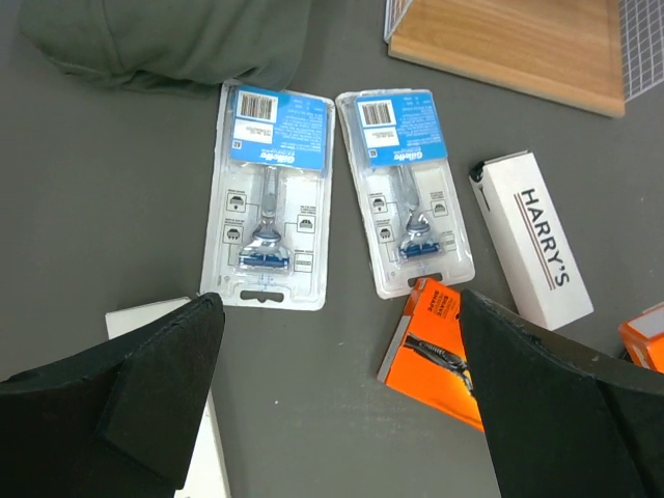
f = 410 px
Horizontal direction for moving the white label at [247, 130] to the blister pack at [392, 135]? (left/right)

right

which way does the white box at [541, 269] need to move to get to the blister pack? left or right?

left

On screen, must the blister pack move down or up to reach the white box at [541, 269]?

down

